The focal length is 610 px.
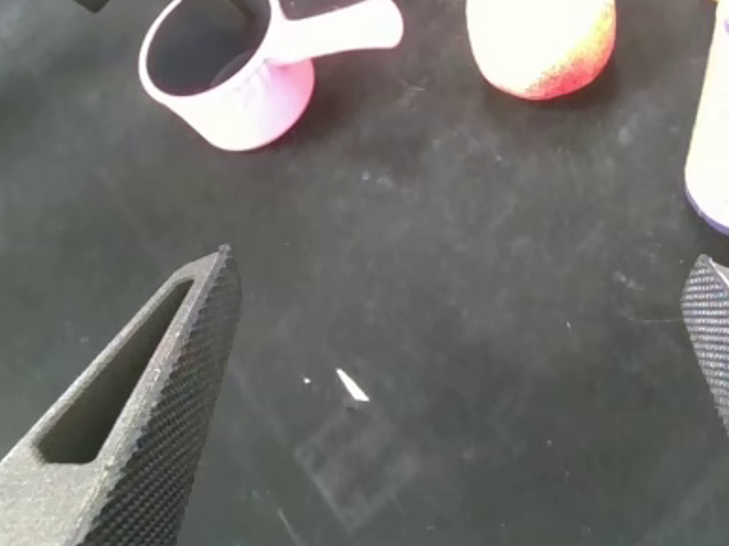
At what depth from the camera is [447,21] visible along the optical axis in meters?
0.361

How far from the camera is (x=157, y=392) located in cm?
9.4

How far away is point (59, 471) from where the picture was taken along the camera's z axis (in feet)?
0.267

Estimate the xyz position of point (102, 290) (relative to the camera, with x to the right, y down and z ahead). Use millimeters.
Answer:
(-158, 11, 385)

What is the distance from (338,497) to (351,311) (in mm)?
91

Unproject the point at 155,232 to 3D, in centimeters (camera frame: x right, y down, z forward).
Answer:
(-12.6, -2.4, 38.6)

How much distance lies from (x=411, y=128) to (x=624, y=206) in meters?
0.124

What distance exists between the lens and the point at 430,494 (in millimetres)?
263

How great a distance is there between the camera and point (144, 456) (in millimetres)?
88

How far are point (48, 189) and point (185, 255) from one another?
139 mm

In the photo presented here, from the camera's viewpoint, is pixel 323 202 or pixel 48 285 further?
pixel 48 285

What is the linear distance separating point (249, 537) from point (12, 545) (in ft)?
0.771

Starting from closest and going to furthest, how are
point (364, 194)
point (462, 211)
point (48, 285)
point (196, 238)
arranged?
point (462, 211)
point (364, 194)
point (196, 238)
point (48, 285)

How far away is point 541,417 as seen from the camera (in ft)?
0.843

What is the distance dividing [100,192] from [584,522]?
13.88 inches

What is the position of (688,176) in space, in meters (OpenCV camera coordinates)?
(0.143, -0.043, 0.261)

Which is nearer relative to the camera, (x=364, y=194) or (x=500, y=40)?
(x=500, y=40)

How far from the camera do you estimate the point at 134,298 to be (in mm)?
373

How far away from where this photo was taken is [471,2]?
294 mm

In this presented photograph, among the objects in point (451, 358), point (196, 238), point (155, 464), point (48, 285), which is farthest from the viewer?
point (48, 285)

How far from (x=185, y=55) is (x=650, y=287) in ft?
0.949

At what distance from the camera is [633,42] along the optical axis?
0.309 m
